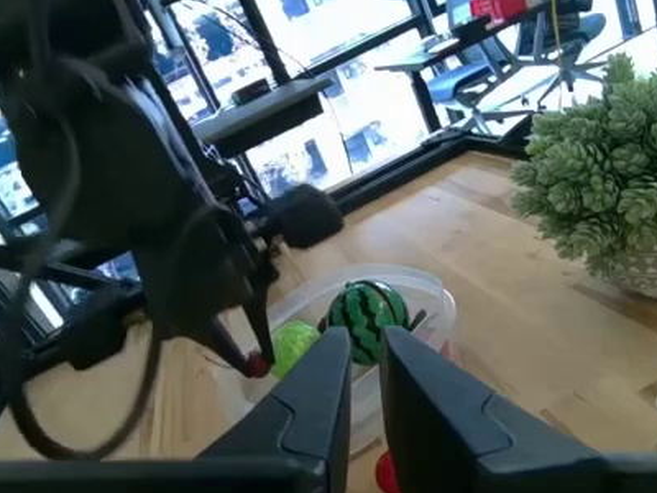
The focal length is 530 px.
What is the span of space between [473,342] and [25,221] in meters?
3.62

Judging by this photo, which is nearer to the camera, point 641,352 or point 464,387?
point 464,387

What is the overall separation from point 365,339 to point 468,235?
22.7 centimetres

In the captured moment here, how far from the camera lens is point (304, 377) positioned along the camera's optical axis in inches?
3.16

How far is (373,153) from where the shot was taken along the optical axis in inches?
139.34

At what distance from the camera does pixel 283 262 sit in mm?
715

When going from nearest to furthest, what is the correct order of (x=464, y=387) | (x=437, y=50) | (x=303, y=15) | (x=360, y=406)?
1. (x=464, y=387)
2. (x=360, y=406)
3. (x=437, y=50)
4. (x=303, y=15)

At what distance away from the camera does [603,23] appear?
293.9cm

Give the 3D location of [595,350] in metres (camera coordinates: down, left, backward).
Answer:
(0.066, -0.169, -0.340)

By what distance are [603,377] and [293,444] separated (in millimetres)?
312

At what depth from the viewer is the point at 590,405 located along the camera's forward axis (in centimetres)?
30.4

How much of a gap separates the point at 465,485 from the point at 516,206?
0.34 m

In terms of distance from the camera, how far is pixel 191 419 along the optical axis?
18.20 inches

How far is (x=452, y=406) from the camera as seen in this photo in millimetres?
70

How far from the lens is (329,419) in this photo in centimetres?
6.6

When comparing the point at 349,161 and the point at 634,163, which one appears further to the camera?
the point at 349,161

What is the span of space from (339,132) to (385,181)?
2.73m

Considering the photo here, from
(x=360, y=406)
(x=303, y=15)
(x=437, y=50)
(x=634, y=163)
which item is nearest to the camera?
(x=634, y=163)

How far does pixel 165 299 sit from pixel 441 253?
328mm

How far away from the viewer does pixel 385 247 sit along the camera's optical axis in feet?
2.05

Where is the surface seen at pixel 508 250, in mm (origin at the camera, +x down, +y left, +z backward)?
(4, -166, -498)

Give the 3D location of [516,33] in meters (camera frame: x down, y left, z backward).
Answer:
(-1.119, -0.988, -2.842)

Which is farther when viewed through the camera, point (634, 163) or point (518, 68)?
point (518, 68)
